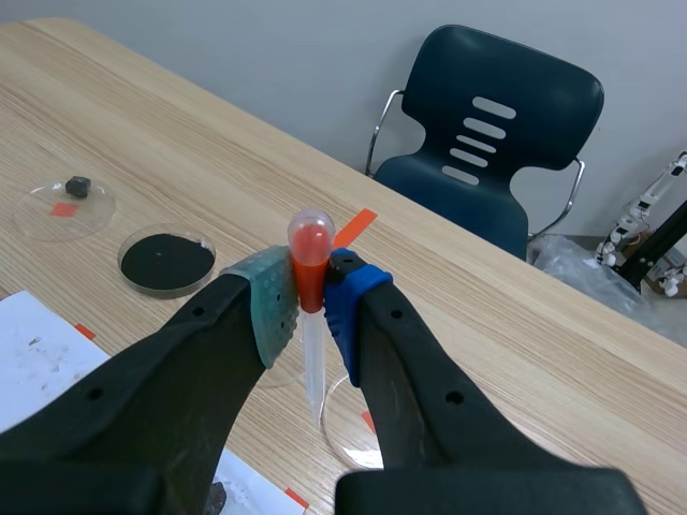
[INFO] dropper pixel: [313, 361]
